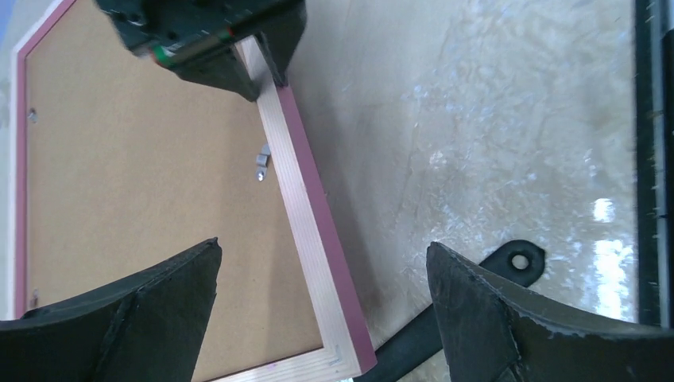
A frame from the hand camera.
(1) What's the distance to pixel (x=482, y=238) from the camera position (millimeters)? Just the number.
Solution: 199
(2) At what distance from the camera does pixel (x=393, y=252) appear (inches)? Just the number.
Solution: 8.5
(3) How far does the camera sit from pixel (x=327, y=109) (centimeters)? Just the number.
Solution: 25.6
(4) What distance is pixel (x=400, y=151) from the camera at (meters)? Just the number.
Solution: 0.229
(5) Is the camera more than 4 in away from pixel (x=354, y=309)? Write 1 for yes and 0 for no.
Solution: 1
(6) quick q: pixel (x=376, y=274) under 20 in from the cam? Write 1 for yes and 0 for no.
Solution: 1
